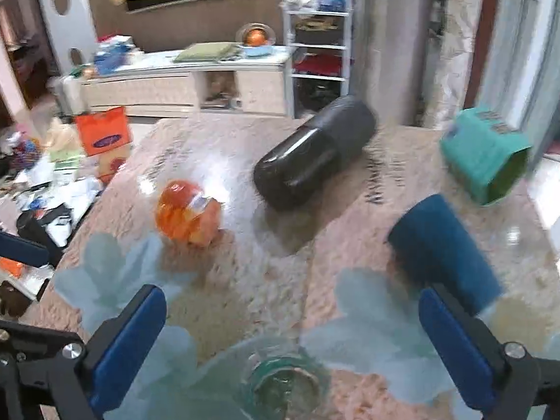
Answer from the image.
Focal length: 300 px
Input: Compute the depth of the black cylinder at (295, 168) in camera coordinates.
A. 600 mm
B. 322 mm
C. 1117 mm
D. 2081 mm
Output: B
Input: Would a 140 mm slot accommodate the black cylinder at (295, 168) widthwise?
A. No
B. Yes
Output: B
